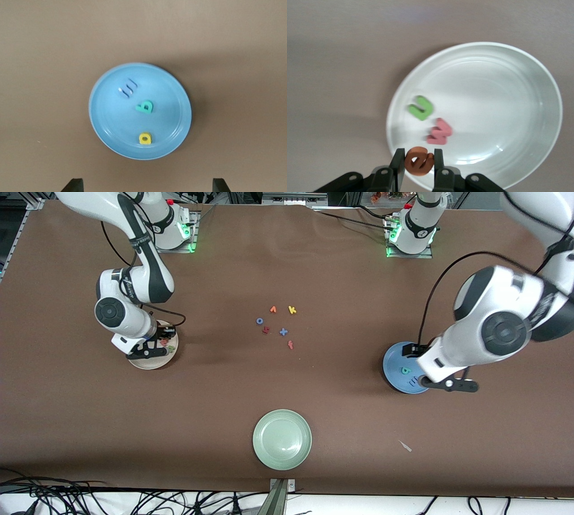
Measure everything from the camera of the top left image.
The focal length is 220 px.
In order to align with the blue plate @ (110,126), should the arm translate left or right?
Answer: left
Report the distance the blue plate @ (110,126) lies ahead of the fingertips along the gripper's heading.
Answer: 11.2 inches
